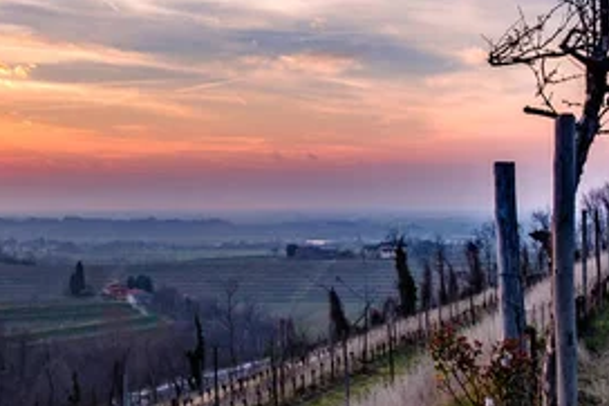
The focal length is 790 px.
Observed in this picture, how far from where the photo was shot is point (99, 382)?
65.9 meters

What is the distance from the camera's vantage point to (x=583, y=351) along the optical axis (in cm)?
1542

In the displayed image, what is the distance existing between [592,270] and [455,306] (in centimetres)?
1032

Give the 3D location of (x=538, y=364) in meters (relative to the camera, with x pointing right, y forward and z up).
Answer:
(2.51, 9.15, -1.76)

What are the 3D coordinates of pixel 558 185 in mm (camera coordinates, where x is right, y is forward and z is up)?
(1373, 4586, 101)

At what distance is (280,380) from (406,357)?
3798 millimetres

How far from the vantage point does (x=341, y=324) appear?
3569cm

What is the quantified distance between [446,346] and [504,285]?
154cm

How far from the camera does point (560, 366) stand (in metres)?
4.62

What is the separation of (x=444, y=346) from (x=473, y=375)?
1.62 feet

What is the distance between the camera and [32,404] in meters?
61.0

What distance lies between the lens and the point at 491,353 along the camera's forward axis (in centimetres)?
1014

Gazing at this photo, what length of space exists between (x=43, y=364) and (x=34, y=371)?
0.97 metres

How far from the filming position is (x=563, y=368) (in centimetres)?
462

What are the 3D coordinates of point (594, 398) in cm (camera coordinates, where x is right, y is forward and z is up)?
(400, 1187, -273)

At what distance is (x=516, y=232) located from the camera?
1127 cm

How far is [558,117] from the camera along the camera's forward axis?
179 inches

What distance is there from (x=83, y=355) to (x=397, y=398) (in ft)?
213
